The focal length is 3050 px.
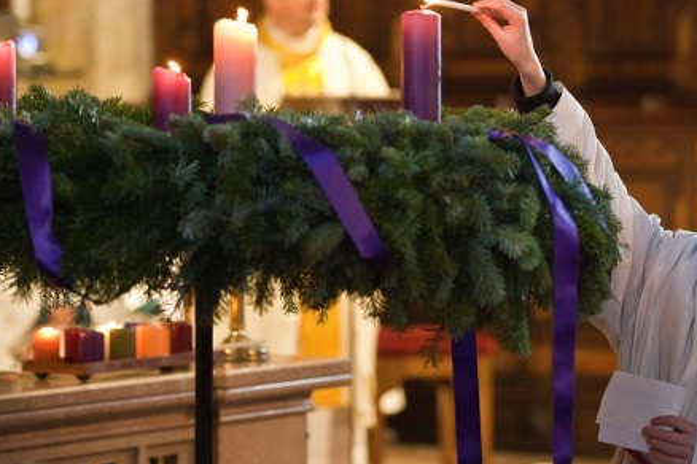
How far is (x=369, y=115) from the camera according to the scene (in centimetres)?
408

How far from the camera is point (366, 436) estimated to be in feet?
41.1

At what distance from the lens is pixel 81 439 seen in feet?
20.4

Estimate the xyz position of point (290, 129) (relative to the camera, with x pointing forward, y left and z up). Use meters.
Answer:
(3.85, 0.07, 0.13)

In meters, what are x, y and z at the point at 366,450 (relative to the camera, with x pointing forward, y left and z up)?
(12.68, -0.08, -0.91)

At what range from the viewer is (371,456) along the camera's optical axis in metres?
12.3

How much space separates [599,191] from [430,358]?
337mm

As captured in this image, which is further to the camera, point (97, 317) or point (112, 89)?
point (112, 89)

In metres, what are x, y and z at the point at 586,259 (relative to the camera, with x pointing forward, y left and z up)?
(4.09, -0.32, -0.04)

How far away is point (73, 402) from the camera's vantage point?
19.9ft

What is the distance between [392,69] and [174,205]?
11540mm

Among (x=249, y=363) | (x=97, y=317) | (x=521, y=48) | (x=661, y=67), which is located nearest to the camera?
(x=521, y=48)

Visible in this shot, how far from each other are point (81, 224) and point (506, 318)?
0.57 metres

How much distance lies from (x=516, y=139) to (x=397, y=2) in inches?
442

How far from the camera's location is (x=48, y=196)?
3.83 metres

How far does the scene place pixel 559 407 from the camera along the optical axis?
3.93 m

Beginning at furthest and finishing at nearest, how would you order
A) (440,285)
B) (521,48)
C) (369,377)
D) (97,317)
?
(369,377) > (97,317) > (521,48) > (440,285)

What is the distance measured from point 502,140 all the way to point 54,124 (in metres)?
0.59

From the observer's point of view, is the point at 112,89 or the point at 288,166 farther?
the point at 112,89

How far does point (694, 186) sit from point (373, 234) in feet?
33.2

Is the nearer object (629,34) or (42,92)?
(42,92)

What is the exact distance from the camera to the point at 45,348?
6.41 meters

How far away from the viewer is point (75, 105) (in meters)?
4.20
